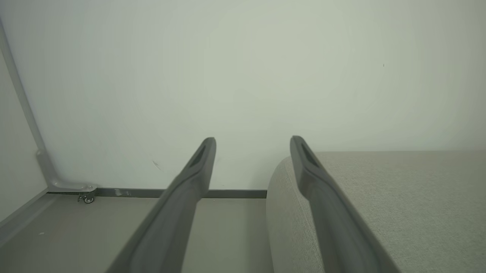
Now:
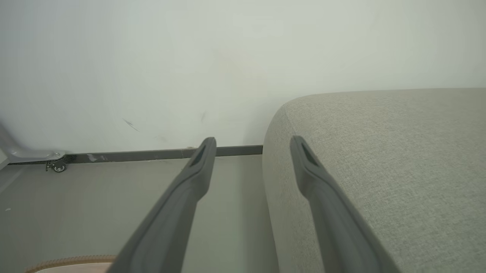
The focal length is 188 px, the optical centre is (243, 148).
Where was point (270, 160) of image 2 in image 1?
[271, 203]
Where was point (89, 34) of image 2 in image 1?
[140, 99]
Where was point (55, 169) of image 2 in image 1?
[85, 200]
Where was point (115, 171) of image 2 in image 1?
[136, 205]
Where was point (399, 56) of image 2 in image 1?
[376, 124]
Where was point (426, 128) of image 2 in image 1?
[380, 185]
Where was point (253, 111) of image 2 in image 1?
[259, 161]
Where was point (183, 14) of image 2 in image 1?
[212, 91]
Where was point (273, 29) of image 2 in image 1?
[276, 103]
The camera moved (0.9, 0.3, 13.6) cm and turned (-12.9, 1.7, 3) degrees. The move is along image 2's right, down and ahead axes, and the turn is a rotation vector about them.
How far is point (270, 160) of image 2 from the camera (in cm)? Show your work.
Match in image 1: (271, 203)
Lens distortion: small
Without the rotation = (271, 203) rotated by (12.9, -1.7, -3) degrees = (266, 158)
Disparity in x = 266 - 270 = -4 px, too small to triangulate
Depth by eye ≈ 41.8 cm
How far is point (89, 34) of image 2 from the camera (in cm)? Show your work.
Match in image 1: (140, 99)
Lens distortion: too large to triangulate
Depth by eye ≈ 51.7 cm
